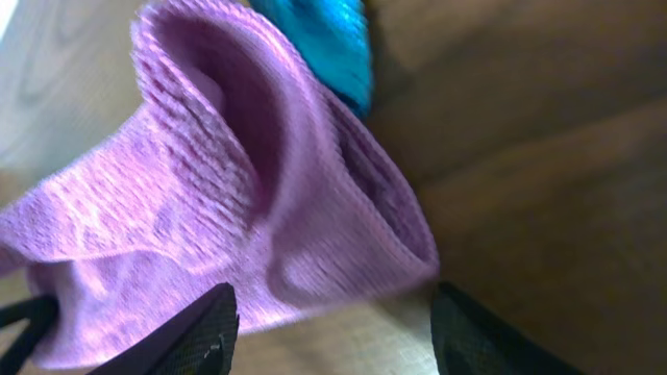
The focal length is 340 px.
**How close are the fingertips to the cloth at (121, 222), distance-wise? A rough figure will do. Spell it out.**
twelve centimetres

